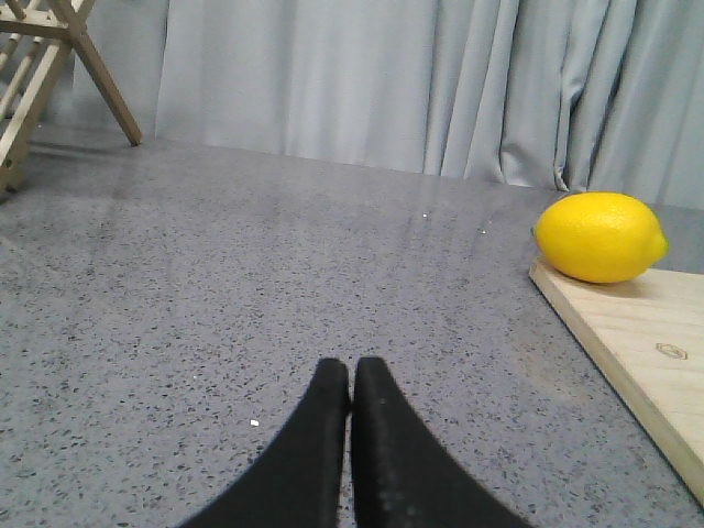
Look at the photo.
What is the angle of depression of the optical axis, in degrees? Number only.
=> 23
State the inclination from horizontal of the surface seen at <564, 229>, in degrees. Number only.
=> 76
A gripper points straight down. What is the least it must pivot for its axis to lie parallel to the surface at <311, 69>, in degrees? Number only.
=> 3
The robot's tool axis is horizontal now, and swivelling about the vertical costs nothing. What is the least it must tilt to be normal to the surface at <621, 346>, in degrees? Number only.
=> 90
